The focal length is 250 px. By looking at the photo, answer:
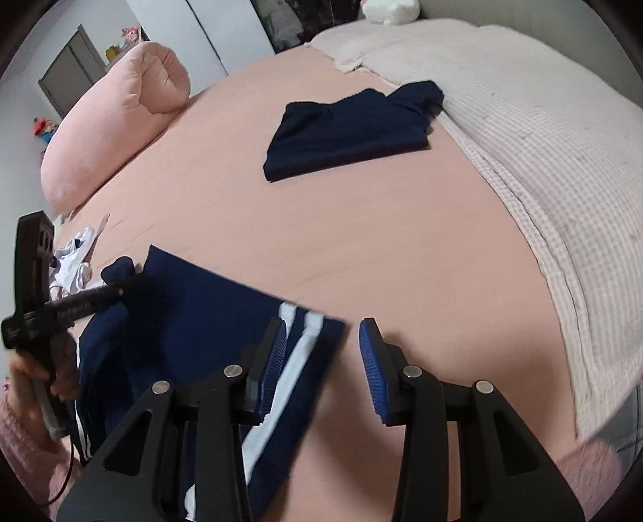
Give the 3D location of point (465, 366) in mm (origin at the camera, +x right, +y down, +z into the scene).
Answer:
(85, 61, 117)

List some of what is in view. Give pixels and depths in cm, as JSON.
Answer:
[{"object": "folded navy garment", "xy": [349, 129], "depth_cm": 25.2}]

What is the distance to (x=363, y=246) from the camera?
18.4 cm

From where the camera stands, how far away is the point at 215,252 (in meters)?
0.23

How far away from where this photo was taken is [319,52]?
63.5 centimetres

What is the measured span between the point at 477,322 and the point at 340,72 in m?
0.56

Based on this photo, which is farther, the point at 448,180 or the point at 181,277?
the point at 181,277

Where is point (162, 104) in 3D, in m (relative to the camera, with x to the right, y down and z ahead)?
(-0.584, -0.586, 0.628)

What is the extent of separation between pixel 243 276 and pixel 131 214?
1.226 ft

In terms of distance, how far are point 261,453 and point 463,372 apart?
0.427 ft

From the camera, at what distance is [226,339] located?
0.17 m

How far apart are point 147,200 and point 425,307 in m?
0.49

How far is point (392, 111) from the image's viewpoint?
0.24 m

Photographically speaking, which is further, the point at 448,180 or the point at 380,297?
the point at 448,180

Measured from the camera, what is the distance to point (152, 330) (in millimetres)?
198

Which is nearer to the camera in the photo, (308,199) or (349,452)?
(349,452)

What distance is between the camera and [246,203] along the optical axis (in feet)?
0.85

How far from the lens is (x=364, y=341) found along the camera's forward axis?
104mm
